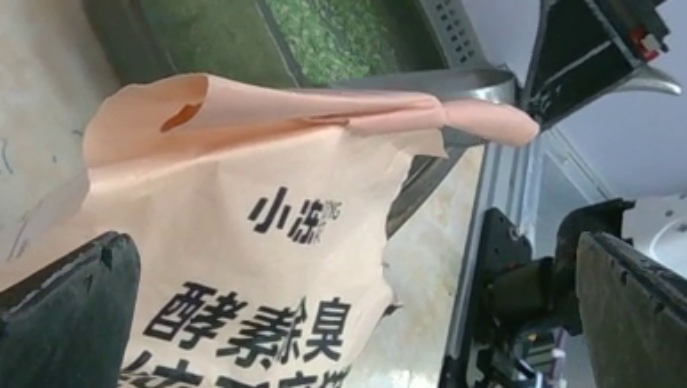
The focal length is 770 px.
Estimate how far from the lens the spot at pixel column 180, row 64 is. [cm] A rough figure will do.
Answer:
43 cm.
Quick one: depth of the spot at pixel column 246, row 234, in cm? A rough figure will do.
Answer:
20 cm.
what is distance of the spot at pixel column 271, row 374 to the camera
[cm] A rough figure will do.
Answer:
25 cm.
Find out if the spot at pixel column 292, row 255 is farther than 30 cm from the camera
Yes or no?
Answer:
No.
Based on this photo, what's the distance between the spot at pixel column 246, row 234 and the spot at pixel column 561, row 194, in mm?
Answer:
745 mm.
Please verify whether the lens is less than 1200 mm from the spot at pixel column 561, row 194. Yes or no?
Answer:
Yes.
